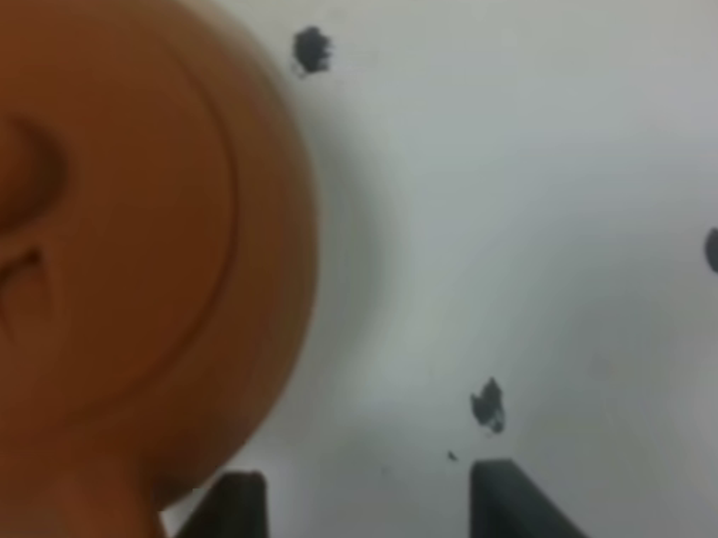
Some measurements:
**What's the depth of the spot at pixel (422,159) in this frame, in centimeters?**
19.1 cm

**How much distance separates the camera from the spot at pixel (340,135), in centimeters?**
18.6 cm

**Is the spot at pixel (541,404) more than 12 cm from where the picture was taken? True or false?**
true

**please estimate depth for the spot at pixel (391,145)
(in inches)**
7.5 in

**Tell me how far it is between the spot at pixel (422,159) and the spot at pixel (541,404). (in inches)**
2.4 in

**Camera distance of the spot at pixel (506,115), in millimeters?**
198 mm

